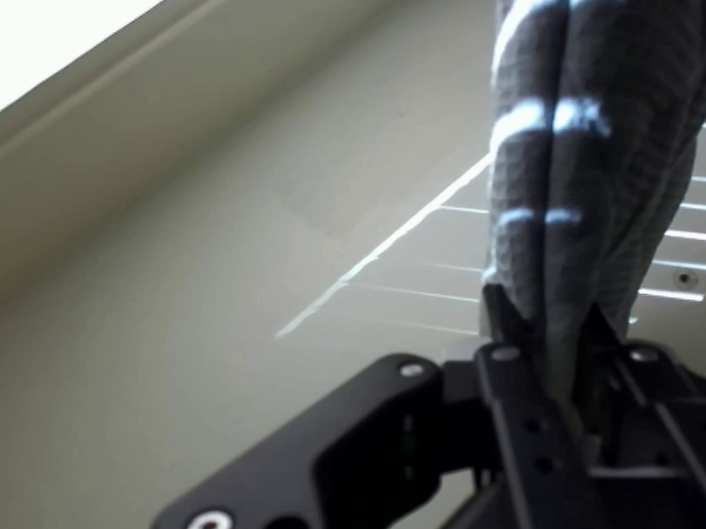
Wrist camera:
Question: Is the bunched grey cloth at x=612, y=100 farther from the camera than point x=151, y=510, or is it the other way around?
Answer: That's point x=151, y=510.

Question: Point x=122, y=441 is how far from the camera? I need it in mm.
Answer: 330 mm.

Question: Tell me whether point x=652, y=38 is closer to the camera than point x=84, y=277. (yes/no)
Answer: yes

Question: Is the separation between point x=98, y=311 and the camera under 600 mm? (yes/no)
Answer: yes

